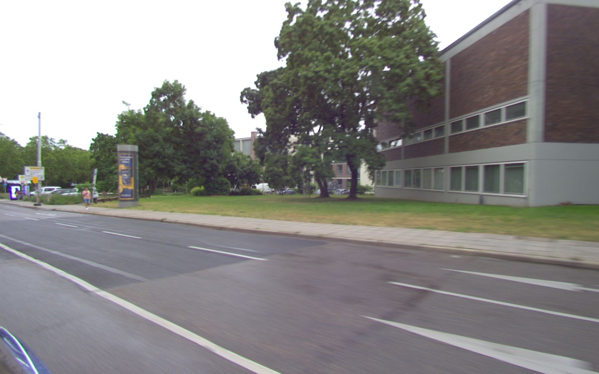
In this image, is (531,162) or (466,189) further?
(466,189)

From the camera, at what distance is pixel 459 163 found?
845 inches

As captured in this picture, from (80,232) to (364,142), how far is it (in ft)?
48.3

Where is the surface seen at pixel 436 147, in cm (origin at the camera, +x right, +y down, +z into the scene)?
(968, -272, 2409)

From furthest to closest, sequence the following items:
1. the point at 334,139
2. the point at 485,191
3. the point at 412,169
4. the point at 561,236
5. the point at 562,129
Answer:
1. the point at 412,169
2. the point at 334,139
3. the point at 485,191
4. the point at 562,129
5. the point at 561,236

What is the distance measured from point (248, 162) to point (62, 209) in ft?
85.1

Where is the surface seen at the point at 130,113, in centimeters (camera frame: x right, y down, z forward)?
(-1885, -796, 3717)

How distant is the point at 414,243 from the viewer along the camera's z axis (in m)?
8.48

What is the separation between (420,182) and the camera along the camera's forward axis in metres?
29.9

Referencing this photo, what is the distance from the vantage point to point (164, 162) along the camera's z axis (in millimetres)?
37615

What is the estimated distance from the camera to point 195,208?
2116cm

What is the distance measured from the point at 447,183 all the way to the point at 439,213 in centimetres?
1102

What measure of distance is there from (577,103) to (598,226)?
9304 millimetres

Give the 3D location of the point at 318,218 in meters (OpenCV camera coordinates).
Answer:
(0.76, 1.29, 13.99)

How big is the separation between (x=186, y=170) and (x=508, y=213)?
112 feet

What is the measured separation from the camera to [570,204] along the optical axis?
573 inches

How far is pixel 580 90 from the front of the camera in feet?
51.7

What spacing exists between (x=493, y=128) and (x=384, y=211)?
8.86m

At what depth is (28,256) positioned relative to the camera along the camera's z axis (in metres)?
7.50

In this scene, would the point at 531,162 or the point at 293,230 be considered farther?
the point at 531,162

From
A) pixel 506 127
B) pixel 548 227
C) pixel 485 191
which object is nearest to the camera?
pixel 548 227

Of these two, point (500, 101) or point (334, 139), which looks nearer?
point (500, 101)

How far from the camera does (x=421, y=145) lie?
26.3m
